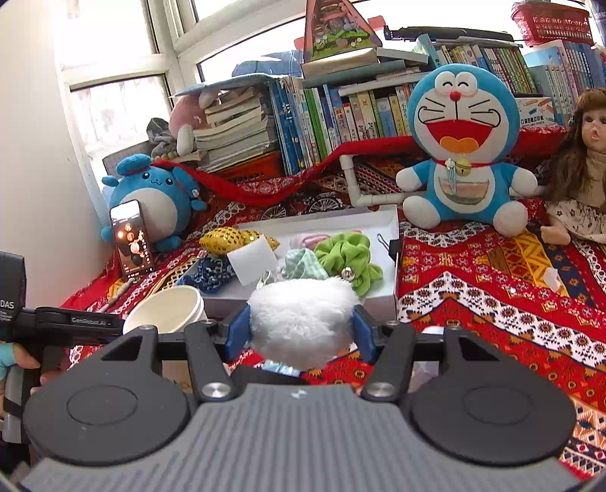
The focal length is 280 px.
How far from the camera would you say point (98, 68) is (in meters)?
0.52

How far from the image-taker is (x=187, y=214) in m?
0.64

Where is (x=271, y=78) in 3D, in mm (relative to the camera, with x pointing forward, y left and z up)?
(502, 58, 331)

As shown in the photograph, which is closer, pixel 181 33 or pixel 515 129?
pixel 515 129

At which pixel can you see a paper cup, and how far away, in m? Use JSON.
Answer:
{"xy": [167, 307], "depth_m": 0.235}

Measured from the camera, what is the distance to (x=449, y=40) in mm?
412

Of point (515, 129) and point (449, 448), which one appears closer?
point (449, 448)

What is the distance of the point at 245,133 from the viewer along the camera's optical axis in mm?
562

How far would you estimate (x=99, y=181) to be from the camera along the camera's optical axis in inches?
22.81

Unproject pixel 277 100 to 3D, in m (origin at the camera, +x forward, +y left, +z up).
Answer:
(0.536, 0.048, 0.294)

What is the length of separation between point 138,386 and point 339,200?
0.52 metres

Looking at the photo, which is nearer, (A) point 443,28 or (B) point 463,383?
(B) point 463,383

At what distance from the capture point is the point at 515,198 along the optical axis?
0.31 m

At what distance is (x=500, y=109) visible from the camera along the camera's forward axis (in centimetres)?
26.1

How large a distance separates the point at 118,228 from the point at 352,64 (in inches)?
23.70

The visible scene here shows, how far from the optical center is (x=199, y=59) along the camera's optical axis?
2.478 feet

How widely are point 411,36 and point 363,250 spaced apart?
503mm

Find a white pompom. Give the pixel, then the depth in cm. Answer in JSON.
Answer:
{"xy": [303, 318], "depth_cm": 12.5}

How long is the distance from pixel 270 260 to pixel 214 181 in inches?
12.71
